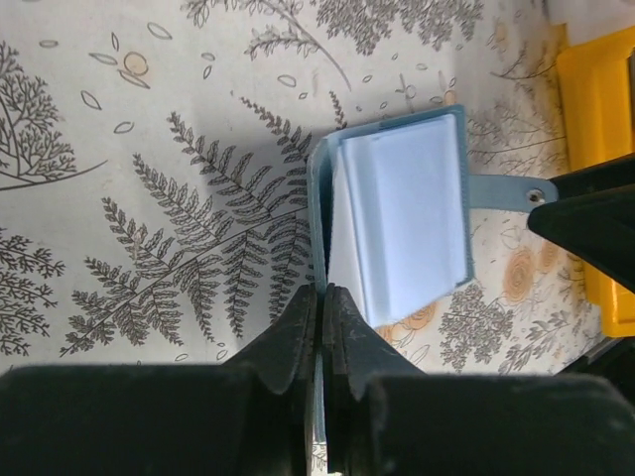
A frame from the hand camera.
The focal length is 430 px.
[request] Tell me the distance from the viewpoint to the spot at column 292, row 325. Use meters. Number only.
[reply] 0.102
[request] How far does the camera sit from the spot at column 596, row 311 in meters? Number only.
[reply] 0.397
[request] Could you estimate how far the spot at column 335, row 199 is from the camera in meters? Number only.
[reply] 0.192
